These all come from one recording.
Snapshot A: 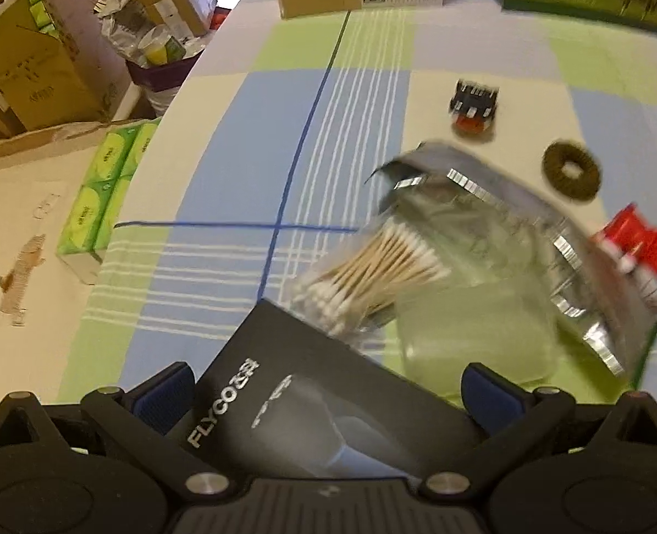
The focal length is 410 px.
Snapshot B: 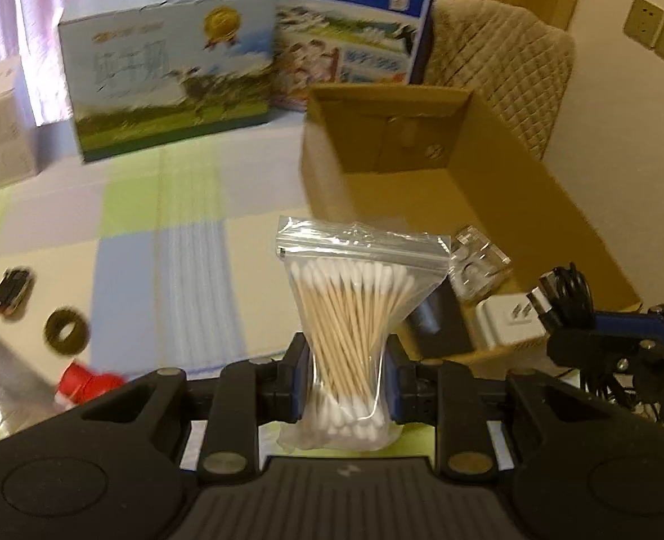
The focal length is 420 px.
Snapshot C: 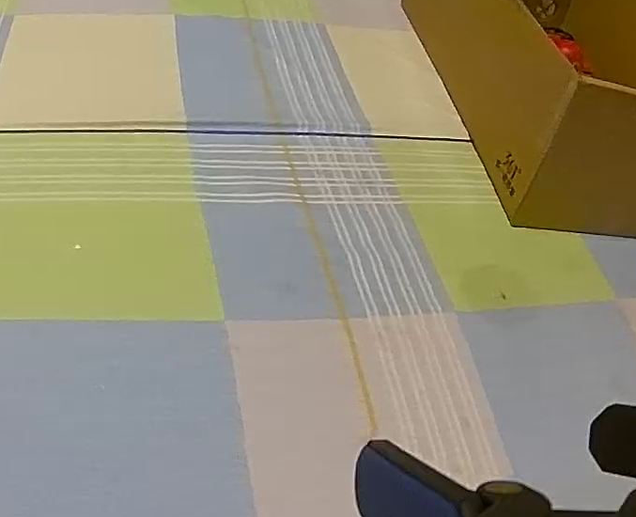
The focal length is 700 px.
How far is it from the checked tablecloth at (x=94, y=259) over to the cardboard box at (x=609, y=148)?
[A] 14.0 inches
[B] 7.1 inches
A
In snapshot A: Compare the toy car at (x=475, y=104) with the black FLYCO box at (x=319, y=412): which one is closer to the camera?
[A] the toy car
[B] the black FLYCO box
B
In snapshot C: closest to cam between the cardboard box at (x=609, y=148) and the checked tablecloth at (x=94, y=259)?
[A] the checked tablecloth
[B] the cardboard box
A
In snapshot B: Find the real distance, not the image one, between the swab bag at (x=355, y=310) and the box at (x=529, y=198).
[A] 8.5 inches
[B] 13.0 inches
B
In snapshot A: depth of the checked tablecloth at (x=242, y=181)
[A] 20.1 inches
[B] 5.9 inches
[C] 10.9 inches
C
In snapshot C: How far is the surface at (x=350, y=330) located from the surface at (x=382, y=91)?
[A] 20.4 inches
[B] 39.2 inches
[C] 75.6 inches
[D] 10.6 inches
D
